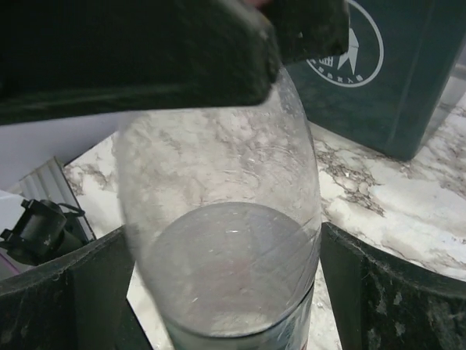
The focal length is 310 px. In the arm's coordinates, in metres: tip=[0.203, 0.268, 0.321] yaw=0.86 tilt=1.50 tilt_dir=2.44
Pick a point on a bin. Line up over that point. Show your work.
Bin: at (385, 94)
Going straight down, the gripper lands at: (287, 343)
Error right in the picture ≈ 0.171 m
Error up in the picture ≈ 0.266 m
Picture right, in the arm's axes = (cos(yaw), sin(yaw)) = (cos(0.86), sin(0.86)) = (0.652, 0.758)
Picture up, in the arm's axes = (-sin(yaw), cos(yaw)) = (-0.758, 0.652)
Move = error right × picture right + error up × picture up = 0.171 × (0.652, 0.758) + 0.266 × (-0.758, 0.652) = (-0.090, 0.303) m
Goal = tip + move = (0.203, 0.268) + (-0.090, 0.303) = (0.113, 0.571) m
Distance to move = √((-0.090)² + 0.303²) = 0.316 m
Lined up to begin with (within 0.02 m)? 0.316 ≥ 0.02, so no
